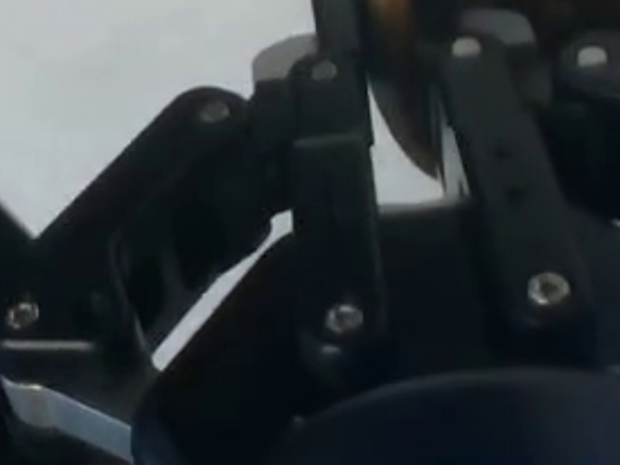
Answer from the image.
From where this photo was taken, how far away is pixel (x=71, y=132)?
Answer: Close to 628 mm.
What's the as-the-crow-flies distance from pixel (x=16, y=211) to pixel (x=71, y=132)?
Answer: Best guess: 91 mm.
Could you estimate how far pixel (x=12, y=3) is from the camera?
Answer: 586 mm or so.
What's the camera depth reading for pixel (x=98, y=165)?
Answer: Somewhere near 636 mm.
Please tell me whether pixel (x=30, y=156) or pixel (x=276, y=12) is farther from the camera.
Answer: That would be pixel (x=30, y=156).
